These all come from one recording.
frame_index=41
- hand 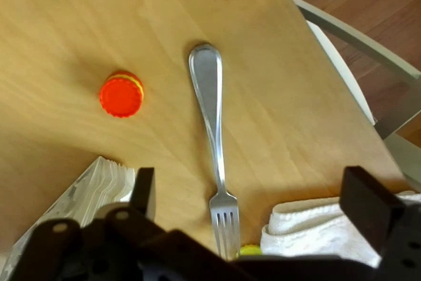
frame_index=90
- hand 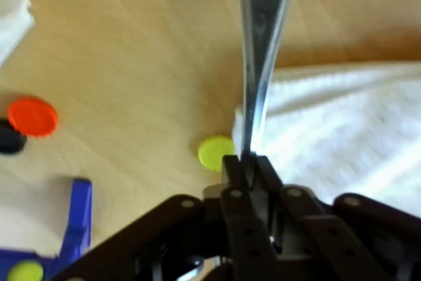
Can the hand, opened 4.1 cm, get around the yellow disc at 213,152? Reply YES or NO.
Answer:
YES.
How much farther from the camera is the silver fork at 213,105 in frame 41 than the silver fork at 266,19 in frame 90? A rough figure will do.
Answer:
15 cm.
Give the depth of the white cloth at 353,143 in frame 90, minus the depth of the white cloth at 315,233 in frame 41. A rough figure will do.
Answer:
-10 cm.
